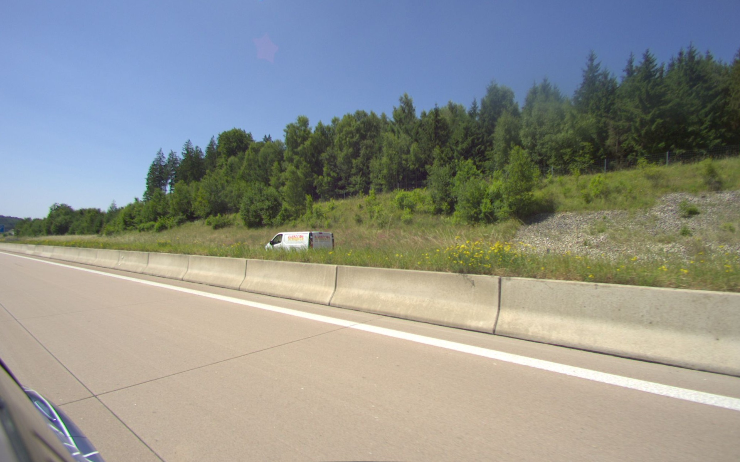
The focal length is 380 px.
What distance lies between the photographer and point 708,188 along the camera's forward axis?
94.0 feet

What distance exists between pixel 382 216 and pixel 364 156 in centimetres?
2179

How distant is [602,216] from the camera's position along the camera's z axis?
30.1 m

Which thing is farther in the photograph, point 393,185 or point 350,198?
point 350,198

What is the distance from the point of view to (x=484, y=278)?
5888 mm

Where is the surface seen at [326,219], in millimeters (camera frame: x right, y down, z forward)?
(-4958, -1289, 50550)

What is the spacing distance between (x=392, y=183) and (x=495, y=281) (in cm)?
5243

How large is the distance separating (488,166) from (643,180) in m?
20.3

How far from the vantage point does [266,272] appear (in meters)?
9.68

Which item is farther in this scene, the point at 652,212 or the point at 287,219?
the point at 287,219

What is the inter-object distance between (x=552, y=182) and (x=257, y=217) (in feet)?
136

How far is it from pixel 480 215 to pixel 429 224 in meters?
5.46

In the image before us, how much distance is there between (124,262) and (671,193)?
37012 mm

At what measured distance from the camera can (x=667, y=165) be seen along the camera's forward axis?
34.9m

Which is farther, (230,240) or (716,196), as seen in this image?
(230,240)

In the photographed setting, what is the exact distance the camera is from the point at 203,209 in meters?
77.2

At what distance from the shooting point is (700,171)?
29.0 m

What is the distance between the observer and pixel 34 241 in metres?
31.9

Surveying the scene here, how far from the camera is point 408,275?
6.85 metres

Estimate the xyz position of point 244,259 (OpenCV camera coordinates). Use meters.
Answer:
(-3.26, 0.80, 10.48)

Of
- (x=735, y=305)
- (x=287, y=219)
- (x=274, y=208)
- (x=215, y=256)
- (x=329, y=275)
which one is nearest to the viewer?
(x=735, y=305)

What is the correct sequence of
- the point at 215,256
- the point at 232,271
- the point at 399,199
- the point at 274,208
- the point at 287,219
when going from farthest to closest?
the point at 274,208 > the point at 287,219 > the point at 399,199 > the point at 215,256 > the point at 232,271

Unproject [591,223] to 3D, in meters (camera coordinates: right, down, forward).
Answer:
(17.49, -0.44, 29.62)
